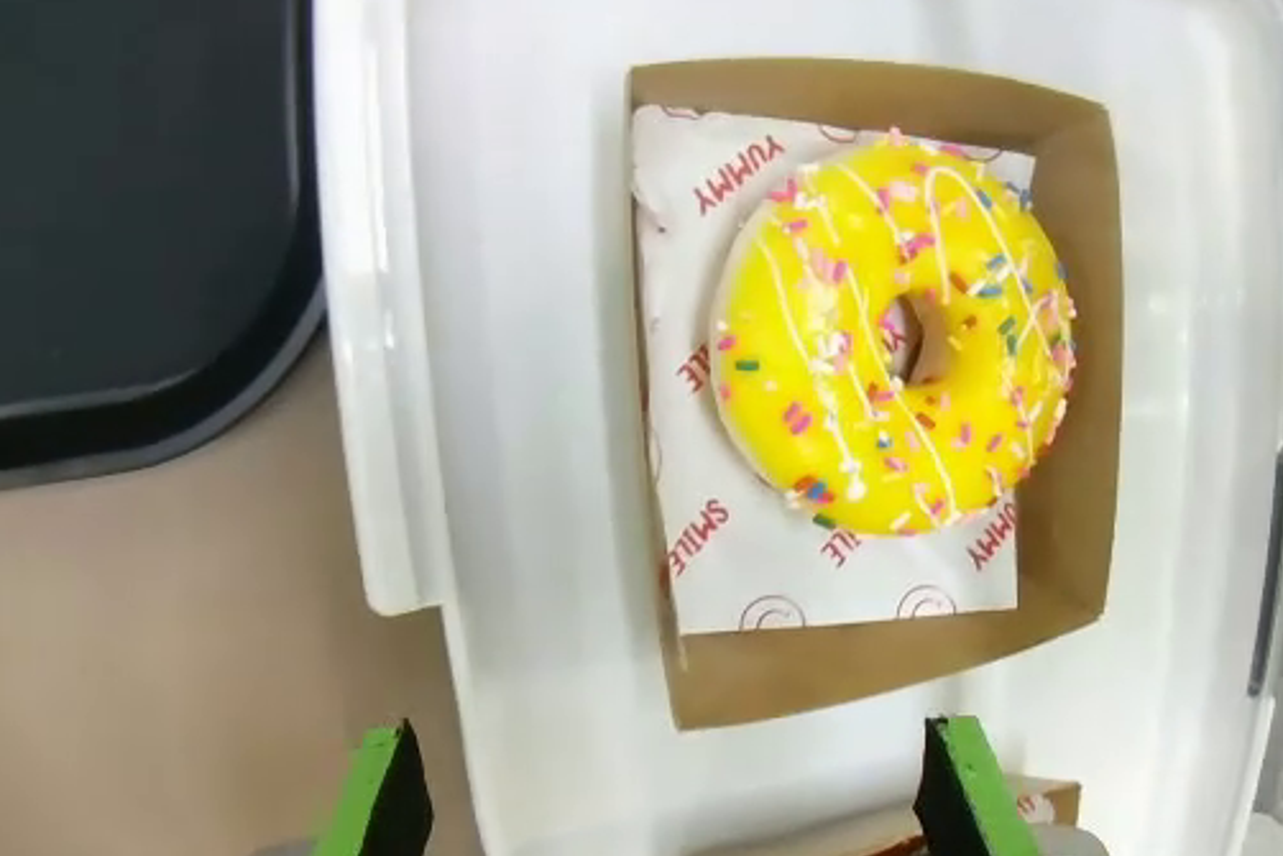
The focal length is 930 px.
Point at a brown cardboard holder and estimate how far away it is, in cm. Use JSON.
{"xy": [762, 673], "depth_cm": 21.1}
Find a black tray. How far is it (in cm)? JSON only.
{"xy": [121, 254], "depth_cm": 18.8}
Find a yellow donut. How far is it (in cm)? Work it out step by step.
Position in the image: (875, 450)
Endpoints: (760, 208), (1024, 472)
Size in pixels = √((1024 - 760)² + (472 - 208)²) = 373 px
True size ≈ 8.4 cm
Depth = focal length · true size / size in pixels = 930 · 8.4 / 373 = 20.9 cm
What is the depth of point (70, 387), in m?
0.190
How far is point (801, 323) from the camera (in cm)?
19.1
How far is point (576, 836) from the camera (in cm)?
22.6
